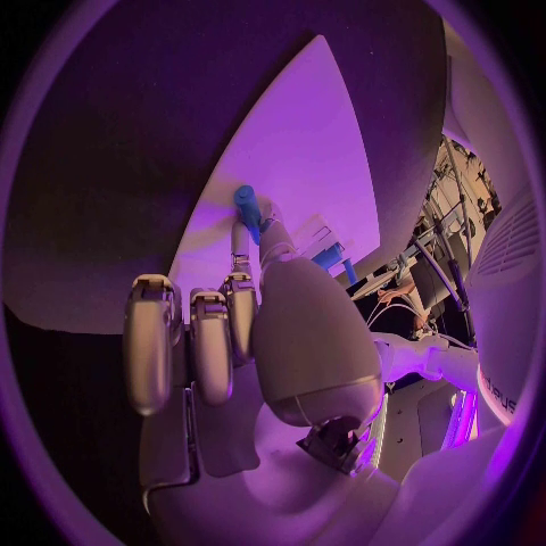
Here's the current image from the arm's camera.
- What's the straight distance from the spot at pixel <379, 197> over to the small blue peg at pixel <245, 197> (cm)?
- 18.1 cm
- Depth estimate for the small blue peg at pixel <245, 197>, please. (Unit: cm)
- 9.9 cm
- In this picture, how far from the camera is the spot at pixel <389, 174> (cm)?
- 13.4 cm
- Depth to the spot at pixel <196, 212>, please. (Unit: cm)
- 10.3 cm
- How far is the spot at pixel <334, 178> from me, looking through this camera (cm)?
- 11.9 cm
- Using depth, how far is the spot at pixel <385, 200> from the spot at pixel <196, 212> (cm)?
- 24.0 cm
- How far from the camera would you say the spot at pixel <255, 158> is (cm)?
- 8.6 cm
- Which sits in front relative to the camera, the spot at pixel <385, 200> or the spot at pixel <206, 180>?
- The spot at pixel <206, 180>
